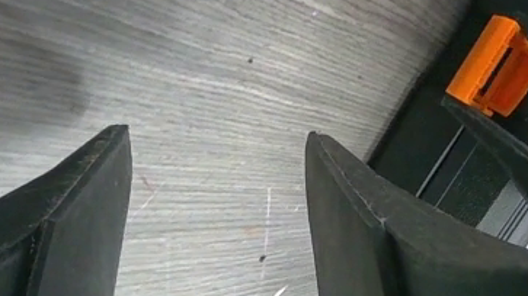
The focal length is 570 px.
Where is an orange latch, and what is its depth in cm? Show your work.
Pixel: (496, 74)
Edge pixels: (477, 106), (523, 33)
Apparent size = sqrt((523 - 477)^2 + (106 - 33)^2) = 86 px
Actual size ≈ 3.5 cm
Distance from the camera = focal length * actual size / apparent size = 570 * 3.5 / 86 = 23.2 cm
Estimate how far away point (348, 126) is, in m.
0.26
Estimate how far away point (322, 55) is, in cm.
21.7
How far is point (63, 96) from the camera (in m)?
0.15
